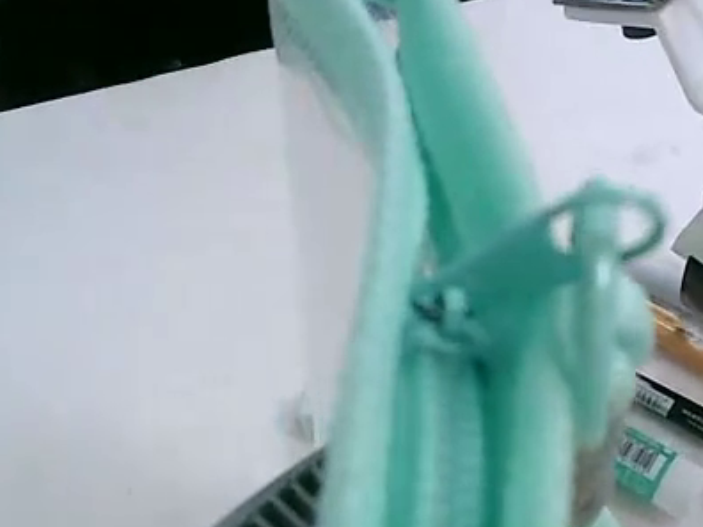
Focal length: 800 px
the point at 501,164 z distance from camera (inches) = 4.1
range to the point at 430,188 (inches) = 4.2
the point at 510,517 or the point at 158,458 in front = point at 510,517
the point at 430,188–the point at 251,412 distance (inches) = 8.4
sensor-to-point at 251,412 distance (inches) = 12.0
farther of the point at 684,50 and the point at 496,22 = point at 496,22
